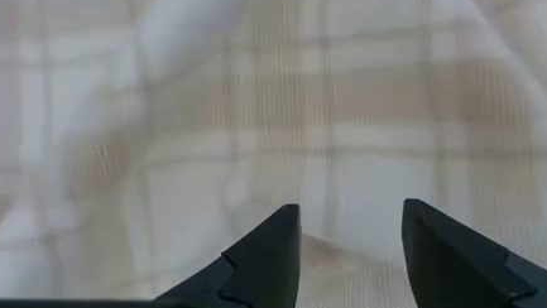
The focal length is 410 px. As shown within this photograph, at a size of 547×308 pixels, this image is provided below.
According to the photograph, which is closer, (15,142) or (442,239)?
(442,239)

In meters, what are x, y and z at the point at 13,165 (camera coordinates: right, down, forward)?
(-0.102, 0.005, 0.172)

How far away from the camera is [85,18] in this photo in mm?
176

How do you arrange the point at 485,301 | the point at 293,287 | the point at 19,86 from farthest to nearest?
the point at 19,86 → the point at 293,287 → the point at 485,301

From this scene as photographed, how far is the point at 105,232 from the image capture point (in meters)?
0.16

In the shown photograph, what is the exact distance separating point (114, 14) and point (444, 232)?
0.15 metres

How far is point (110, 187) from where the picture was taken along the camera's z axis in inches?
6.28

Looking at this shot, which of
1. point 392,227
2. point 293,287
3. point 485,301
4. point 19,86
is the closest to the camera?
point 485,301

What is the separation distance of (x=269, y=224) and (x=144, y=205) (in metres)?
0.08

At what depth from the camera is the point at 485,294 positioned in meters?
0.06

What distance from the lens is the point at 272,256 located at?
0.07 metres

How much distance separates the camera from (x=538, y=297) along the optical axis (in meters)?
0.06

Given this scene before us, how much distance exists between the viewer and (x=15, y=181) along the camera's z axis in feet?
0.56

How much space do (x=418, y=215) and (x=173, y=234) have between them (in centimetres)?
9.5

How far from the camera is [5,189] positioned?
171mm

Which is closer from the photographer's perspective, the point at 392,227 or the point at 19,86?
the point at 392,227

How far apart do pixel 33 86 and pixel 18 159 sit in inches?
1.20

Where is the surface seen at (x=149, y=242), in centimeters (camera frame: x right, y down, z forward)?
(-4.6, 3.3, 15.7)

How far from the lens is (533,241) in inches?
4.87

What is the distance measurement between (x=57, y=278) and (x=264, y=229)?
107mm

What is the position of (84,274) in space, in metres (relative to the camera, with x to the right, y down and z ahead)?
(-0.070, 0.045, 0.159)

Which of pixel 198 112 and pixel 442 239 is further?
pixel 198 112

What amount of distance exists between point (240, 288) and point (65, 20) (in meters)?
0.16
